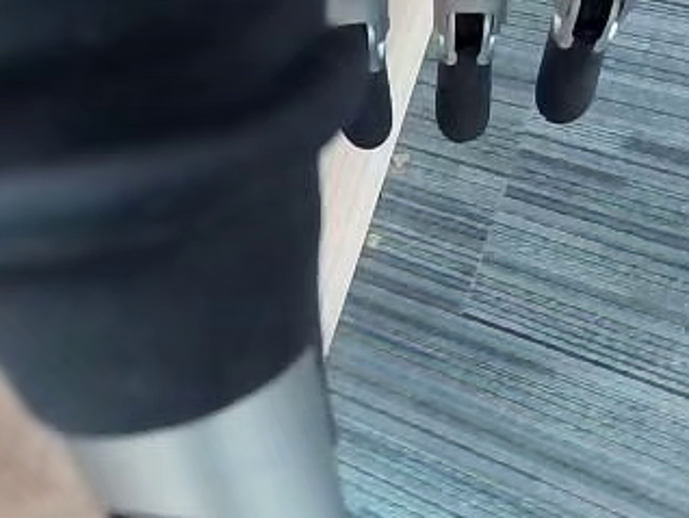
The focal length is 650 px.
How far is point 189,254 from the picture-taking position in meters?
0.050

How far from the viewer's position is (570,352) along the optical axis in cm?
56.4

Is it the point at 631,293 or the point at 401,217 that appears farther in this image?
the point at 401,217

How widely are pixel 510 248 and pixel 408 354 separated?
14.0cm

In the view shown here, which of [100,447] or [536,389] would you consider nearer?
[100,447]

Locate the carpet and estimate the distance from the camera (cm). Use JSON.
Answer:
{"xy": [646, 217], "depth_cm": 54.5}

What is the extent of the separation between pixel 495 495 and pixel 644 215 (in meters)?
0.282

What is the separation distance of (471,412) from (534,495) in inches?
3.56

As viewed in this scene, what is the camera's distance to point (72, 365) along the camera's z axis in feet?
0.171

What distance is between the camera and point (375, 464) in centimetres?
63.0

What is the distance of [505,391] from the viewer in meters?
0.585

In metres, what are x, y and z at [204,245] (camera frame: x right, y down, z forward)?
(-0.010, -0.001, 0.050)

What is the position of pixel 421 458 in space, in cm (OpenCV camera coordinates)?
(7.3, 18.9, 61.2)

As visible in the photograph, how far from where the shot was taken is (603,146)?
562mm

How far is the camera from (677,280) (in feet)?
1.749

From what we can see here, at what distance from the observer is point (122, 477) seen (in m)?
0.056

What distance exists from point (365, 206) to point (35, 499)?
397 mm
